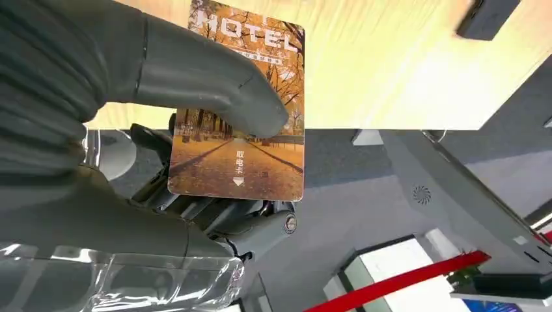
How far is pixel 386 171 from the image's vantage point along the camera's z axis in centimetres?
211.6

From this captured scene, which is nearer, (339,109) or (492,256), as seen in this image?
(339,109)

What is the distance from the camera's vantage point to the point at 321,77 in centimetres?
27.2

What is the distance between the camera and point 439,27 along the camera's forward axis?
290mm

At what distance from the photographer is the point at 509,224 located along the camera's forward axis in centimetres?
110.3

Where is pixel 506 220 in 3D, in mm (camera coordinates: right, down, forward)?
(923, 251, 1118)

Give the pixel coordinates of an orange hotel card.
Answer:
[237, 149]

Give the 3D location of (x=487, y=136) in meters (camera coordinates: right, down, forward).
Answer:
(1.705, -0.179, 2.257)

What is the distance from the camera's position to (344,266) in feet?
10.956

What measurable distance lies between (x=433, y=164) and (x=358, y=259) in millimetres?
2138

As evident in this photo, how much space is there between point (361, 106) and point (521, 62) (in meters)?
0.261

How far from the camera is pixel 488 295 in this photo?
3.125 ft

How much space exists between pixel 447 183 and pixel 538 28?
1023mm

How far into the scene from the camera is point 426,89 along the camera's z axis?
1.178 feet

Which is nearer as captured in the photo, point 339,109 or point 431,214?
point 339,109

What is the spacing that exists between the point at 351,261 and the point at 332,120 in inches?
129.91

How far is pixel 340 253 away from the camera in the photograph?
301.6cm

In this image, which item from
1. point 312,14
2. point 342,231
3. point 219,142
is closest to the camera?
point 219,142
